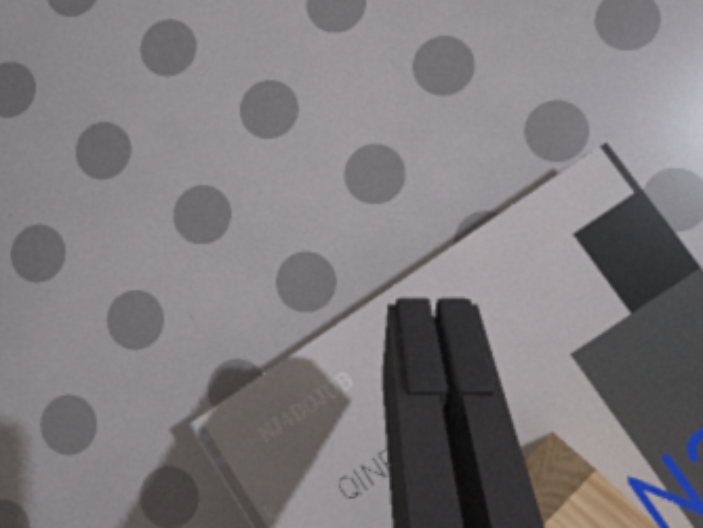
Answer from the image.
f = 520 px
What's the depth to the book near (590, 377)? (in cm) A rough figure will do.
Roughly 12 cm.
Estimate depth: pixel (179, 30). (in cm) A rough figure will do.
It's about 14 cm away.
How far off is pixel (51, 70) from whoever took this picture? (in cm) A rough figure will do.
Close to 15 cm.
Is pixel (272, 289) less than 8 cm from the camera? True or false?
false
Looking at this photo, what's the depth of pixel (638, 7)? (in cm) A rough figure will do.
14 cm, roughly.
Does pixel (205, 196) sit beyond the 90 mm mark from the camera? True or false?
true
